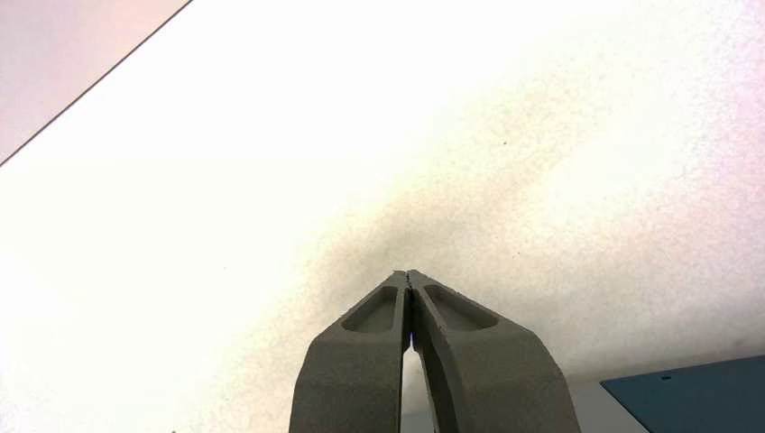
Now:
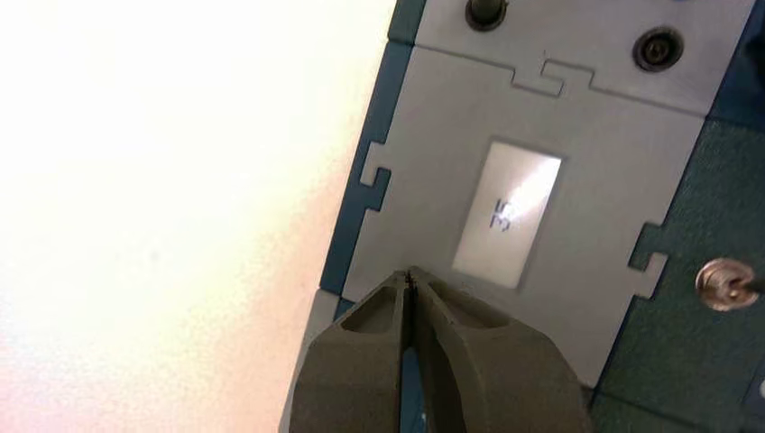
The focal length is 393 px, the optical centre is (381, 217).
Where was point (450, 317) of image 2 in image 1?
on the gripper
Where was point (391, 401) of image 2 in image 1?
on the gripper
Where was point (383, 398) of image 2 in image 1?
on the gripper
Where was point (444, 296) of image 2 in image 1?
on the gripper
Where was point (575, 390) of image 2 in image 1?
on the gripper
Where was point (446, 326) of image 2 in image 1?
on the gripper
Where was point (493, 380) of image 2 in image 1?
on the gripper
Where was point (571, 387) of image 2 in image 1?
on the gripper
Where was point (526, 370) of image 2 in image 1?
on the gripper
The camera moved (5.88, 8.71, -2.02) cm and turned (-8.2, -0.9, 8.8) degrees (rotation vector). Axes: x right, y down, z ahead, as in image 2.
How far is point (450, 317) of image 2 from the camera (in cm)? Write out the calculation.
In image 1: it moves with the camera, so can't triangulate
Estimated depth ~ 9.4 cm
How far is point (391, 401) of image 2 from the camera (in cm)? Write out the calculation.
In image 1: it moves with the camera, so can't triangulate
Estimated depth ~ 6.9 cm
